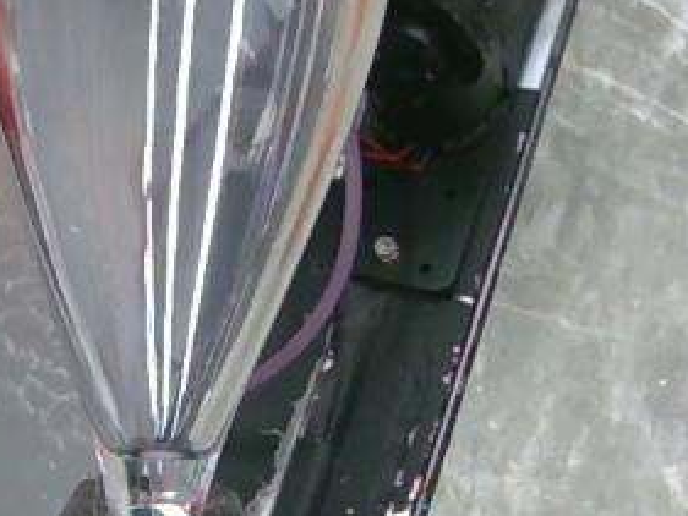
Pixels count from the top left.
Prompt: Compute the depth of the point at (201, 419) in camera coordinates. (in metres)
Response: Estimated at 0.121 m.

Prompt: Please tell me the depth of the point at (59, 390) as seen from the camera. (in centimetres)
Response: Looks like 53.0 cm.

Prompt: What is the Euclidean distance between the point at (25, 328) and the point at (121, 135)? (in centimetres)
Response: Estimated: 46.0 cm.

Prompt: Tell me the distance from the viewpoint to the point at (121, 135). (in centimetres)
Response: Somewhere near 11.6 cm.

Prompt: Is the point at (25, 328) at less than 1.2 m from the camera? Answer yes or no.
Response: yes

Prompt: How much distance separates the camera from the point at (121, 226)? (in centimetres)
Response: The depth is 11.7 cm.

